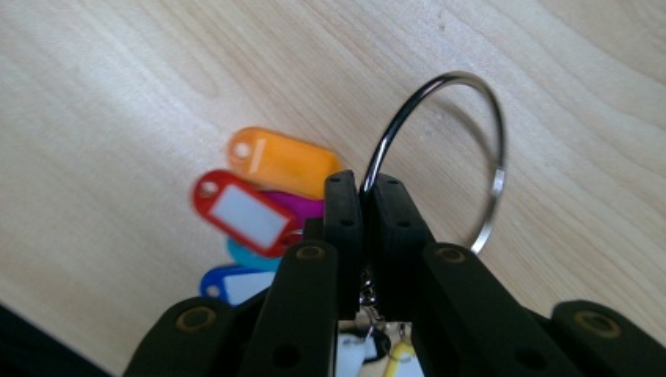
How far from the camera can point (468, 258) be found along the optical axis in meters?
0.071

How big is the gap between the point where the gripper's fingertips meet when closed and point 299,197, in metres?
0.037

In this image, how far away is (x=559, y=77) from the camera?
139mm

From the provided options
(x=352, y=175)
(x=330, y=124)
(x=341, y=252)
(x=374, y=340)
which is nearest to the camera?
(x=341, y=252)

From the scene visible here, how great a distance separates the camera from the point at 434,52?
0.444 ft

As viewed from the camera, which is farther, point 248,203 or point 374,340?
point 374,340

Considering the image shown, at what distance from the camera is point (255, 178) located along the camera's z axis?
0.453ft

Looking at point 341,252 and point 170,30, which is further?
point 170,30

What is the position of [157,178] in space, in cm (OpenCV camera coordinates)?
(-7.3, -0.4, 14.2)

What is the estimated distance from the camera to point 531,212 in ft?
0.497

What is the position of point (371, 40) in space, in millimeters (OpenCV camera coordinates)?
(15, -58, 133)

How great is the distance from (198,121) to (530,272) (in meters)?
0.162

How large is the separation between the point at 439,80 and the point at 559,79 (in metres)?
0.051

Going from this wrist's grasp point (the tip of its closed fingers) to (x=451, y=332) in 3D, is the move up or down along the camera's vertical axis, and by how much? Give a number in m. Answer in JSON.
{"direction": "down", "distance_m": 0.018}

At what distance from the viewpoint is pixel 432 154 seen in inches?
5.67

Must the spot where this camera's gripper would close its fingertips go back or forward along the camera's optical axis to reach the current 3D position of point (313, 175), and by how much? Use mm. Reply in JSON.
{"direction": "forward", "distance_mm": 26}

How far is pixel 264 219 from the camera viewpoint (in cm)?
13.9

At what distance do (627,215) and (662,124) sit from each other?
0.135 ft

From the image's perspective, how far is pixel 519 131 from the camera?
0.143m

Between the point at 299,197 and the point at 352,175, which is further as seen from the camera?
the point at 299,197

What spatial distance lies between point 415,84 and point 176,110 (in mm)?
96

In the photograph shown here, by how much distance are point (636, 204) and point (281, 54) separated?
16.9cm

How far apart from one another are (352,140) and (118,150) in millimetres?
96

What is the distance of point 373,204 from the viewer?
0.319ft

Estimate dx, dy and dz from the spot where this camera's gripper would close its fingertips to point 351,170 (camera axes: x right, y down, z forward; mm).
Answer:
(-1, -14, 27)

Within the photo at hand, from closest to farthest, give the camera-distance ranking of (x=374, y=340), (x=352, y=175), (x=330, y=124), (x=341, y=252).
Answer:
(x=341, y=252) → (x=352, y=175) → (x=330, y=124) → (x=374, y=340)

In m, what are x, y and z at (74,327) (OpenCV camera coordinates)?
(-0.118, 0.064, 0.156)
